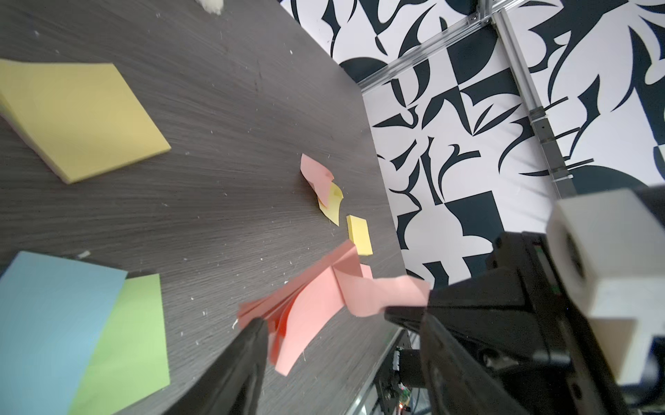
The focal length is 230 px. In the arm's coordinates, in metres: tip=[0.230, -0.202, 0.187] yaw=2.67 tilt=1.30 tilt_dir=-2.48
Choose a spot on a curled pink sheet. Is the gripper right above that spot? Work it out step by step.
Curled pink sheet: pixel (319, 177)
Going straight down, the gripper lands at: (154, 347)
Error right in the image: about 0.164 m
Error up in the image: about 0.253 m
Image right, in the arm's axes = (cos(yaw), sin(yaw)) = (cos(2.67), sin(2.67)) = (-0.891, 0.454)
Image up, in the arm's axes = (-sin(yaw), cos(yaw)) = (-0.454, -0.891)
Move = error right * image right + error up * image up = 0.164 * (-0.891, 0.454) + 0.253 * (-0.454, -0.891) = (-0.261, -0.151) m
Goal = tip + move = (0.230, -0.202) + (-0.261, -0.151) = (-0.031, -0.353) m
Length of the move = sqrt((-0.261)^2 + (-0.151)^2) = 0.302 m
Lined up (within 0.02 m)? 0.302 >= 0.02, so no
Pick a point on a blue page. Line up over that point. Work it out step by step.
Blue page: pixel (74, 298)
Going straight down, the gripper lands at: (154, 347)
Error right in the image: about -0.053 m
Error up in the image: about 0.021 m
Image right, in the arm's axes = (cos(yaw), sin(yaw)) = (cos(2.67), sin(2.67)) = (-0.891, 0.454)
Image up, in the arm's axes = (-sin(yaw), cos(yaw)) = (-0.454, -0.891)
Move = error right * image right + error up * image up = -0.053 * (-0.891, 0.454) + 0.021 * (-0.454, -0.891) = (0.038, -0.043) m
Goal = tip + move = (0.230, -0.202) + (0.038, -0.043) = (0.268, -0.245) m
Length of the move = sqrt(0.038^2 + (-0.043)^2) = 0.057 m
Lined up before the move (within 0.02 m)? 0.057 >= 0.02, so no
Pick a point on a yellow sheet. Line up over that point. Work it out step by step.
Yellow sheet: pixel (72, 108)
Going straight down, the gripper lands at: (154, 347)
Error right in the image: about -0.107 m
Error up in the image: about 0.132 m
Image right, in the arm's axes = (cos(yaw), sin(yaw)) = (cos(2.67), sin(2.67)) = (-0.891, 0.454)
Image up, in the arm's axes = (-sin(yaw), cos(yaw)) = (-0.454, -0.891)
Move = error right * image right + error up * image up = -0.107 * (-0.891, 0.454) + 0.132 * (-0.454, -0.891) = (0.035, -0.166) m
Goal = tip + move = (0.230, -0.202) + (0.035, -0.166) = (0.265, -0.368) m
Length of the move = sqrt(0.035^2 + (-0.166)^2) = 0.170 m
Lined up before the move (within 0.02 m)? 0.170 >= 0.02, so no
